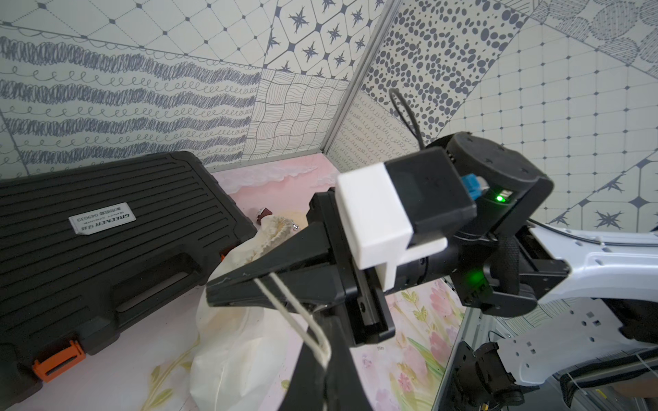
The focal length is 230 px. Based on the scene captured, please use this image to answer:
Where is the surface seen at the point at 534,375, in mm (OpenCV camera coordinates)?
(352, 276, 388)

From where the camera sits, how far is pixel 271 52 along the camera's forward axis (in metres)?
0.55

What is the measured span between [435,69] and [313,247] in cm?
74.2

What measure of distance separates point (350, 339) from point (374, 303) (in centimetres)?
3.2

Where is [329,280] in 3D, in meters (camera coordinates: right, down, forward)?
(0.003, 0.046, 0.141)

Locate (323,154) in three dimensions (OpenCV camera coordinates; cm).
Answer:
(-0.6, -17.5, 95.4)

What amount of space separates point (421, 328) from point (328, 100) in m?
0.72

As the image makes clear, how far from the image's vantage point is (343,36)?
0.68 metres

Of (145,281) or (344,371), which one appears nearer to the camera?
(344,371)

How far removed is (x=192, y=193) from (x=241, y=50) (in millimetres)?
306

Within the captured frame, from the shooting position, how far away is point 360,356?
1.546ft

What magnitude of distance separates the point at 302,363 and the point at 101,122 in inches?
21.89

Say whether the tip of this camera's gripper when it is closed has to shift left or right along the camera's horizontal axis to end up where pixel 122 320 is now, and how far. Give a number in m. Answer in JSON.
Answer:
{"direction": "left", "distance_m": 0.277}

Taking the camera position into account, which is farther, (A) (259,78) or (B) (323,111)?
(B) (323,111)

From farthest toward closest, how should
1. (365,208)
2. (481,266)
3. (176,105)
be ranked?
1. (176,105)
2. (481,266)
3. (365,208)

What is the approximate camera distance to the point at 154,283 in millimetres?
378

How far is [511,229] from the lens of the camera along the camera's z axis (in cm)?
18.4

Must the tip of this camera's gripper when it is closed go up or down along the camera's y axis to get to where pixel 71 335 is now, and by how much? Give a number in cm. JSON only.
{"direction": "down", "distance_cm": 9.8}

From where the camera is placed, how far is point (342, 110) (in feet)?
2.98

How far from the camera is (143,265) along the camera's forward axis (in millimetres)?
346

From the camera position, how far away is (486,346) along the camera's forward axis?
45.3 cm

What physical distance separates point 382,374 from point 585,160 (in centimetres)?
64.1

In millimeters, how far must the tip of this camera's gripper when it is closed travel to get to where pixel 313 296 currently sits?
43

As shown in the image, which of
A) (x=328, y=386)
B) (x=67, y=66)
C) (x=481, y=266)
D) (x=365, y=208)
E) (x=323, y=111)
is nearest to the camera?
(x=328, y=386)

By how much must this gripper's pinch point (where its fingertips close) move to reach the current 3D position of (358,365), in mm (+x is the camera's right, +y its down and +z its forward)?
(68, 258, 364)

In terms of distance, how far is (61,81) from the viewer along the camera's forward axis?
34.8 cm
